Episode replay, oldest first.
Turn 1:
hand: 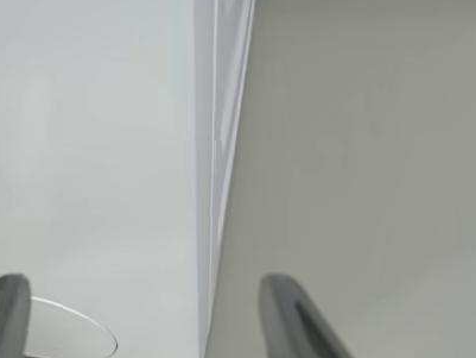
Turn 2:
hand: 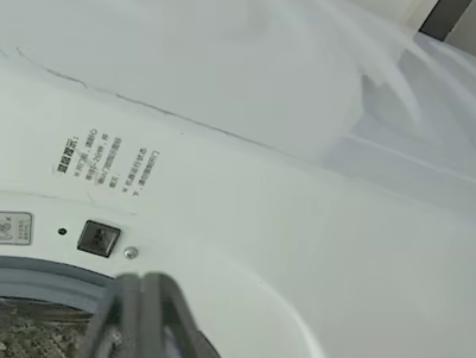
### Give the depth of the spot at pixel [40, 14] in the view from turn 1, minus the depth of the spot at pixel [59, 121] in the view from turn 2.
-9.4 centimetres

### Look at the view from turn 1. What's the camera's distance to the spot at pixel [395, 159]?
approximately 62.7 centimetres

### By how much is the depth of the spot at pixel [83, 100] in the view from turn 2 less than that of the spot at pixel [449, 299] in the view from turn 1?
24.3 centimetres

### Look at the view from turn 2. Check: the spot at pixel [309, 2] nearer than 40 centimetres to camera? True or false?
false

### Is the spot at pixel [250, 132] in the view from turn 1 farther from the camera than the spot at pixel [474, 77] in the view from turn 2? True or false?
false

